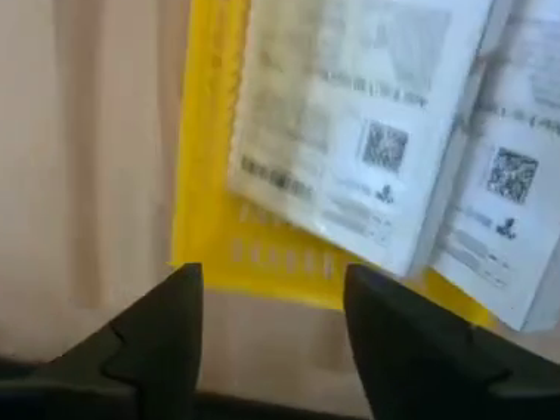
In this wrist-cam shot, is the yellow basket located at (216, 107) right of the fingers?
no
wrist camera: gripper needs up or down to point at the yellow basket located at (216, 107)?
up
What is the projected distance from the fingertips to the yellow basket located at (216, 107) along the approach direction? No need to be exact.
7cm
